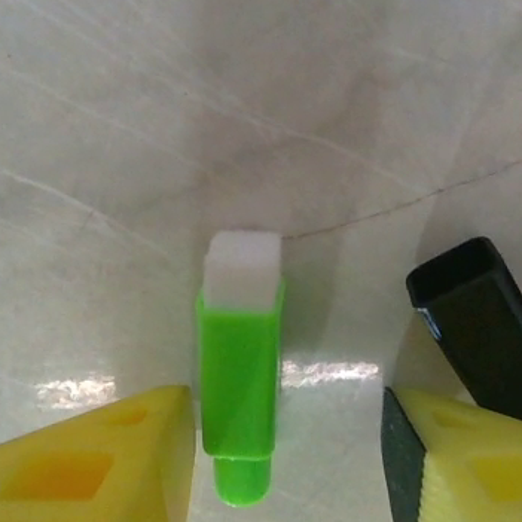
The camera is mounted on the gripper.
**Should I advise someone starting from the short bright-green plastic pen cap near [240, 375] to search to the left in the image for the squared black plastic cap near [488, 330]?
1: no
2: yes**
1

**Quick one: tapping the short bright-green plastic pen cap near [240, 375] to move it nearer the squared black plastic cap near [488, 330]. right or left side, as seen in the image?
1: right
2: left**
2

